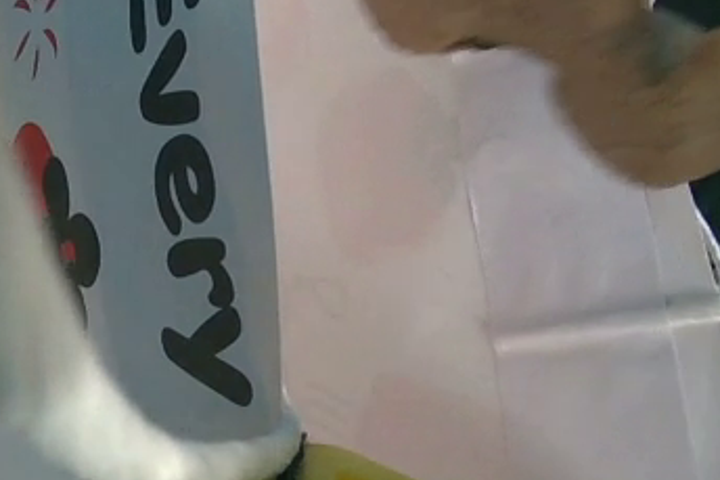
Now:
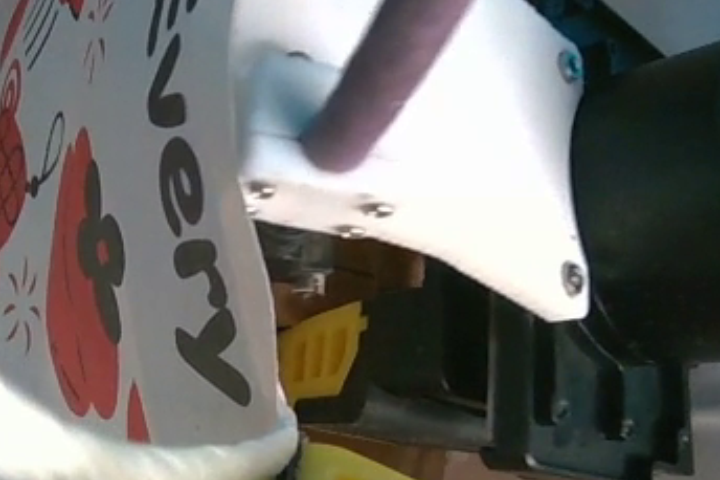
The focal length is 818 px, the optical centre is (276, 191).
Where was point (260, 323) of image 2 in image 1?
moved
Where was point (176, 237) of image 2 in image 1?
moved
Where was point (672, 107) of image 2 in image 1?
moved
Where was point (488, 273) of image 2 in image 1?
moved
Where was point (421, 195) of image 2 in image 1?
moved
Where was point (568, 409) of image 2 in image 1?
moved
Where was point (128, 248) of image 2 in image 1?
moved
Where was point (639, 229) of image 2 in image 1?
moved
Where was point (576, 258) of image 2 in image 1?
moved
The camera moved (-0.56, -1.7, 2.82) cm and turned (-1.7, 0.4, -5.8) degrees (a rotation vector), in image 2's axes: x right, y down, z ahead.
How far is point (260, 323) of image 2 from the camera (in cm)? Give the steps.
In image 1: it moved, so can't triangulate
Estimated depth ≈ 8.8 cm
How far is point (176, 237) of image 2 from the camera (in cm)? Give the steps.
In image 1: it moved, so can't triangulate
Estimated depth ≈ 10.3 cm
